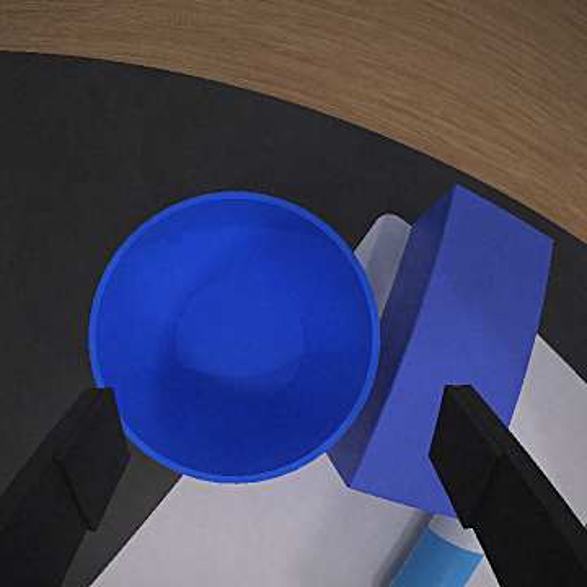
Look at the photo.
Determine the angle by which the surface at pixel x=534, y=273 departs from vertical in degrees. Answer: ~90°.
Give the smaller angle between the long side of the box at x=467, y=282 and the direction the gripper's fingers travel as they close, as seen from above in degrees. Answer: ~66°.
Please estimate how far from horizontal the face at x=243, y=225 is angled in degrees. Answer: ~70°.
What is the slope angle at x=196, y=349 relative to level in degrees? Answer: ~0°.
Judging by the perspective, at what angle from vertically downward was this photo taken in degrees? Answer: ~11°.
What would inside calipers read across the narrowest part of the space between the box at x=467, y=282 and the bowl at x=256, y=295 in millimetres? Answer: ~7 millimetres.
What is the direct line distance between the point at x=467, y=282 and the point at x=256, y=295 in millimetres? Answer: ~129 millimetres.
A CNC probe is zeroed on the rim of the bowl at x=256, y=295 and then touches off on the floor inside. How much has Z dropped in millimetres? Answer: ~63 millimetres.
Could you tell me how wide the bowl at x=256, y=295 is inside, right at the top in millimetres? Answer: ~138 millimetres.
